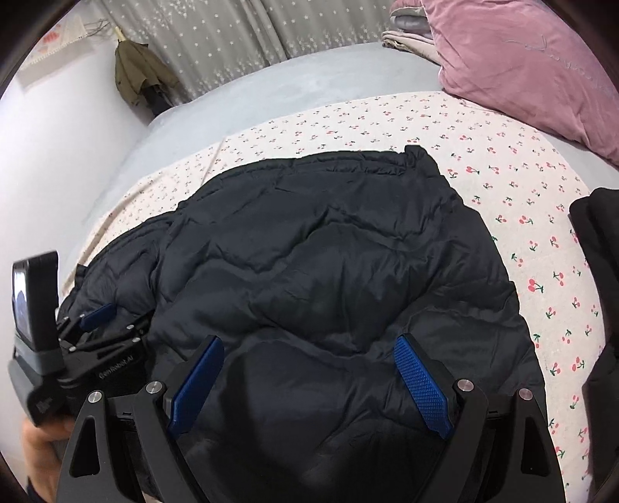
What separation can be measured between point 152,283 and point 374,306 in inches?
7.69

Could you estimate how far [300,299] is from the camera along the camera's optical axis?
131mm

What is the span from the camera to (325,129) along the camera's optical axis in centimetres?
33.8

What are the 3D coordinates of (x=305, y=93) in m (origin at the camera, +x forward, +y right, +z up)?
(0.470, -0.009, 0.437)

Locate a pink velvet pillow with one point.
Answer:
(522, 69)

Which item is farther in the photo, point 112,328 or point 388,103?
point 388,103

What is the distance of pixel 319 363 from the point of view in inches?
4.87

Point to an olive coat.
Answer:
(135, 73)

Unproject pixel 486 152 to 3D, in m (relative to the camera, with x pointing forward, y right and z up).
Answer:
(0.221, 0.237, 0.155)

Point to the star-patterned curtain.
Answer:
(231, 39)

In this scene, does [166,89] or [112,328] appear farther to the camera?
[166,89]

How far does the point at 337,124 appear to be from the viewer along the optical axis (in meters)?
0.34

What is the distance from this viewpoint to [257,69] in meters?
1.53

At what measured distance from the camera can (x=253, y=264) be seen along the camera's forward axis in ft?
0.52

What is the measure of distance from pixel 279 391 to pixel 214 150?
18.92 inches

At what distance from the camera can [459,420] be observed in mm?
49

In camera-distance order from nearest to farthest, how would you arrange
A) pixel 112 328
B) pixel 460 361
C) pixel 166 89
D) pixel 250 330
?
pixel 460 361 < pixel 250 330 < pixel 112 328 < pixel 166 89

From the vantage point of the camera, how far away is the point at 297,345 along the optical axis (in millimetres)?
135

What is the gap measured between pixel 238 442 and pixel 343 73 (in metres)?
0.79

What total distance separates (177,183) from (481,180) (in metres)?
0.52
